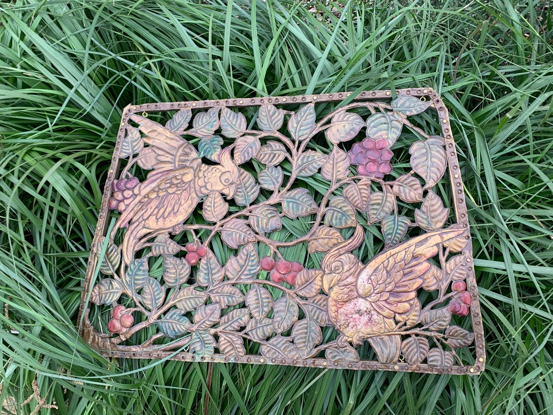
How broad is the berry cluster seen at (x=371, y=157)? Answer in inches. Just the number.
3.5
I'd like the real length of the cockatoo wing seen at (x=401, y=271), please. Answer in inches. Just the number.
9.0
Would the carved leaf seen at (x=429, y=159) go between two walls 6 inches apart?
yes
Width of the carved cockatoo seen at (x=171, y=186) please. Answer in inches. Just the number.
9.2
